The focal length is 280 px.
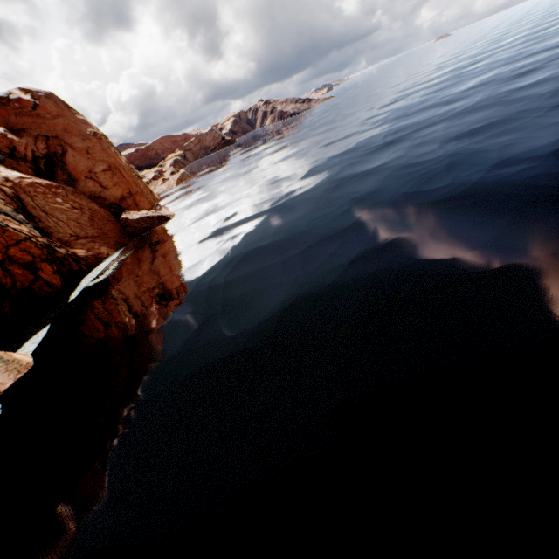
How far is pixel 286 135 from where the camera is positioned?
2552 inches

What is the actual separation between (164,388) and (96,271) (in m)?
21.8

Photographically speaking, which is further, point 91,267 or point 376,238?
point 91,267

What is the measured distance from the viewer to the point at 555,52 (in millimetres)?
34281

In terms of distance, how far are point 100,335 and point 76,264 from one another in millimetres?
14706

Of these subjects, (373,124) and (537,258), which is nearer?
(537,258)

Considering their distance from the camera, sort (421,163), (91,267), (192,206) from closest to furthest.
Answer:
(421,163) < (91,267) < (192,206)

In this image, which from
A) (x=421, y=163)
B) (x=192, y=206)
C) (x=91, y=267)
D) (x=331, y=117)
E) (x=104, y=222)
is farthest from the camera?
(x=331, y=117)

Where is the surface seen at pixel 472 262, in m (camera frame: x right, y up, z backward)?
(6.97, 0.62, -10.11)

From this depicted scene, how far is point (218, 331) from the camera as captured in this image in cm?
1210

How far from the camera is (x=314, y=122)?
6625cm

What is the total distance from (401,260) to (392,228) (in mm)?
3080

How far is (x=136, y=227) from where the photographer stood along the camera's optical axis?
32.8 meters

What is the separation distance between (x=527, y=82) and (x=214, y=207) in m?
34.1

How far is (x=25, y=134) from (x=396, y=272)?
142 feet

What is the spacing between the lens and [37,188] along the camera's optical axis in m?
28.4

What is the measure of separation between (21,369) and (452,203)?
2463cm

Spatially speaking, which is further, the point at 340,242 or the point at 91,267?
the point at 91,267

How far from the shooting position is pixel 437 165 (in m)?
18.5

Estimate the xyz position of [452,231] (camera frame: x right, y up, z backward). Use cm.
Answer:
(745, 206, -1207)

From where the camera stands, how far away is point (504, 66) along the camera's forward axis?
128ft

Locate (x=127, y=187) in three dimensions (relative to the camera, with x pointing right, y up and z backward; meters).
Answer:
(-21.84, 13.28, -40.28)

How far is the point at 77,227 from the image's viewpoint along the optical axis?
1157 inches
